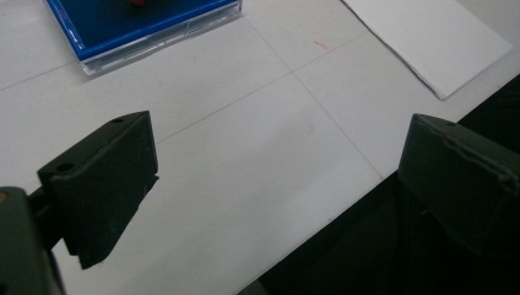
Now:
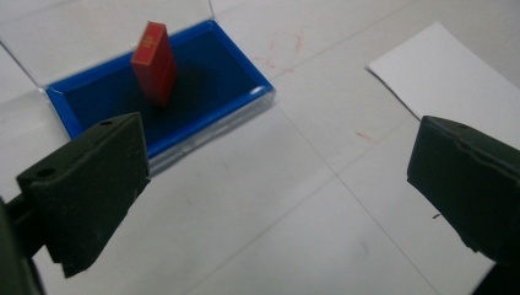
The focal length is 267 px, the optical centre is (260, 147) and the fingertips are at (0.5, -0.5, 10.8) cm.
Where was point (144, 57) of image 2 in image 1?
out of view
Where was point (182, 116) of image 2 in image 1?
[157, 14]
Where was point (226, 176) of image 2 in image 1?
[194, 67]
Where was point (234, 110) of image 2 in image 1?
[204, 12]
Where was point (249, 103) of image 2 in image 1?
[218, 8]
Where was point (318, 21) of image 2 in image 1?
out of view
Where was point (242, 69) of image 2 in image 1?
out of view
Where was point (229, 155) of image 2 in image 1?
[198, 52]
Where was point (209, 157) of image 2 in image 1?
[180, 52]
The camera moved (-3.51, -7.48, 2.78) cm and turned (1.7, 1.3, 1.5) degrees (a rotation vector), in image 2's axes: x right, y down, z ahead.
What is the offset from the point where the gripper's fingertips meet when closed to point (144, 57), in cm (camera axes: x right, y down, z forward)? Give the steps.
Same point in image 1: out of view, so can't triangulate
Depth by eye ≈ 14.6 cm
Right of the camera = (x - centre x) × depth / focal length = (144 - 260) × 14.6 / 267 = -6.3 cm
Down from the camera = (y - centre y) × depth / focal length = (57 - 147) × 14.6 / 267 = -4.9 cm
Offset = (right, down, depth) - fingertips = (-6.3, -4.9, 14.6) - (0.5, -0.5, 10.8) = (-6.8, -4.4, 3.8) cm
Would closing now pinch that exact spot? no
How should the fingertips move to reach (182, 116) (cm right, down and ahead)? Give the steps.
Same point in image 1: (157, 14)
Lens distortion: small
With the camera's turn undone = (157, 14) rotated by (-1.7, -1.3, -1.5) degrees = (148, 25)
Shift in y = 25 - 116 = -91 px
Pixels from centre = 25 - 147 = -122 px
Depth = (focal length × move down - pixels from centre × move ahead) / shift = (267 × (-7.48) - (-122) × 2.78) / (-91) = (-1997.16 - (-339.16)) / (-91) = -1658 / (-91) = 18.2 cm
Right of the camera = (x - centre x) × depth / focal length = (182 - 260) × 18.2 / 267 = -5.3 cm
Down from the camera = (y - centre y) × depth / focal length = (116 - 147) × 18.2 / 267 = -2.1 cm
Offset = (right, down, depth) - fingertips = (-5.3, -2.1, 18.2) - (0.5, -0.5, 10.8) = (-5.8, -1.6, 7.4) cm
Would closing now pinch that exact spot? no
